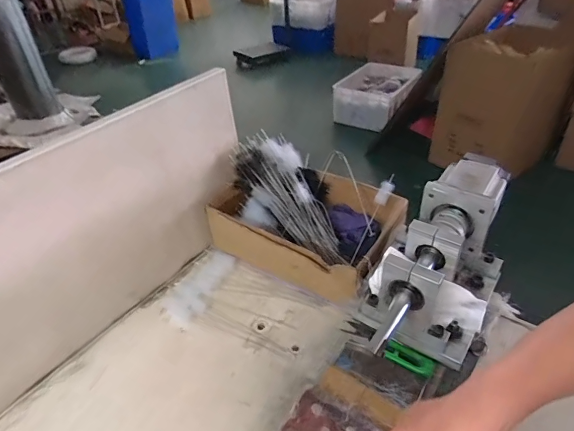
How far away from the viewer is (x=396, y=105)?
277.4 cm

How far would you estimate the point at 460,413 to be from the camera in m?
0.304

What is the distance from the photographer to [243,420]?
48.4 cm

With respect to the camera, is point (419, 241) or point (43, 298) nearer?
point (419, 241)

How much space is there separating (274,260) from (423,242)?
0.814 feet

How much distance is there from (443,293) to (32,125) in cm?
268.4

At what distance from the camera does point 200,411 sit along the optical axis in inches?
19.68

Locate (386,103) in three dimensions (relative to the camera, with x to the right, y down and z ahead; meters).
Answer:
(0.666, -0.746, 2.669)

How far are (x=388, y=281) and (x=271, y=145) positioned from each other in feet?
1.183

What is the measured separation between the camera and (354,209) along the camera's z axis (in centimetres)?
70.4

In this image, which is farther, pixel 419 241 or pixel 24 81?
pixel 24 81

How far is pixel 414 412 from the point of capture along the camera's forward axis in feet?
1.080

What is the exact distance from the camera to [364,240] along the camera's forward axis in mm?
638

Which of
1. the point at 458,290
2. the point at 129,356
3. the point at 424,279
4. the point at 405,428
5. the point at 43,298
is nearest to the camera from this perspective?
the point at 405,428

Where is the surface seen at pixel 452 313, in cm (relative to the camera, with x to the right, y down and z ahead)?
(19.5, 11.6, 46.6)

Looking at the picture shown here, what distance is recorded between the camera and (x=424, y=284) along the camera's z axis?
0.404 metres

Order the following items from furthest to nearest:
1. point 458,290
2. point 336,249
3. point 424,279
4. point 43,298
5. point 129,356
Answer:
point 336,249
point 129,356
point 43,298
point 458,290
point 424,279

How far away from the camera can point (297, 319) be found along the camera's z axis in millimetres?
587

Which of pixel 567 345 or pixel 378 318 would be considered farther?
pixel 378 318

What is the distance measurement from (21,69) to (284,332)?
2.561 meters

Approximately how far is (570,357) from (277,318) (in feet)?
1.216

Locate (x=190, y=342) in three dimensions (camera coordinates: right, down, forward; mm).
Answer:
(-134, 177, 569)

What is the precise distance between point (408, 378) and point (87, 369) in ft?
1.378
